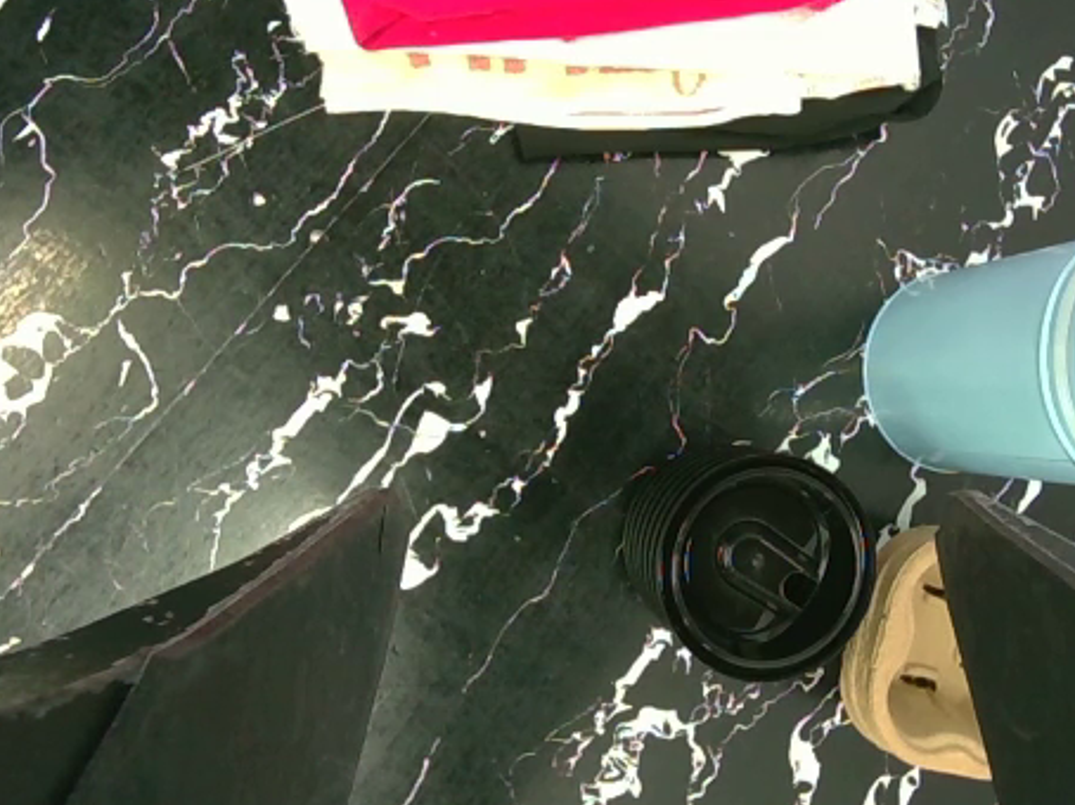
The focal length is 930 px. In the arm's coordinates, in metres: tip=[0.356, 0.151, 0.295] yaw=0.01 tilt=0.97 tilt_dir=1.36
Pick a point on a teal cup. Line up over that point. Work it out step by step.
Teal cup: pixel (990, 370)
Spot straight below the gripper: (483, 476)
Offset right in the picture ~ 0.193 m
Offset up in the picture ~ 0.042 m
Picture right, in the arm's axes = (cos(yaw), sin(yaw)) = (cos(0.01), sin(0.01)) = (1.000, 0.010)
Picture up, in the arm's axes = (-sin(yaw), cos(yaw)) = (-0.010, 1.000)
Move = offset right * picture right + offset up * picture up = 0.193 * (1.000, 0.010) + 0.042 * (-0.010, 1.000) = (0.193, 0.044) m
Goal = tip + move = (0.356, 0.151) + (0.193, 0.044) = (0.549, 0.195) m
Distance to move = sqrt(0.193**2 + 0.044**2) = 0.198 m
Lined up before the move (within 0.02 m)? 0.198 >= 0.02, so no
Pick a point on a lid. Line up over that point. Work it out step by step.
Lid: pixel (754, 559)
Spot straight below the gripper: (483, 476)
Offset right in the picture ~ 0.102 m
Offset up in the picture ~ -0.035 m
Picture right, in the arm's axes = (cos(yaw), sin(yaw)) = (cos(0.01), sin(0.01)) = (1.000, 0.010)
Picture up, in the arm's axes = (-sin(yaw), cos(yaw)) = (-0.010, 1.000)
Move = offset right * picture right + offset up * picture up = 0.102 * (1.000, 0.010) + (-0.035) * (-0.010, 1.000) = (0.102, -0.034) m
Goal = tip + move = (0.356, 0.151) + (0.102, -0.034) = (0.458, 0.117) m
Distance to move = sqrt(0.102**2 + (-0.034)**2) = 0.108 m
Lined up before the move (within 0.02 m)? 0.108 >= 0.02, so no
